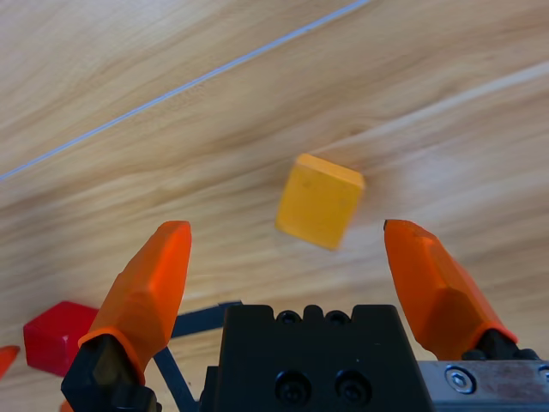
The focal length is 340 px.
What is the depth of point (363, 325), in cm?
7.8
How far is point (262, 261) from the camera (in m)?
0.240
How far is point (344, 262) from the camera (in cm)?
22.6
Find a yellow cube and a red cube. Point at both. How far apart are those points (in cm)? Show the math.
Yellow cube: pixel (320, 201), depth: about 17.8 cm
Red cube: pixel (57, 338), depth: about 25.3 cm
Difference in the image plane: about 21.5 cm
Depth difference = 25.3 - 17.8 = 7.5 cm
Straight-line distance = sqrt(difference in the image plane^2 + depth difference^2) = sqrt(21.5^2 + 7.5^2) = 22.8 cm
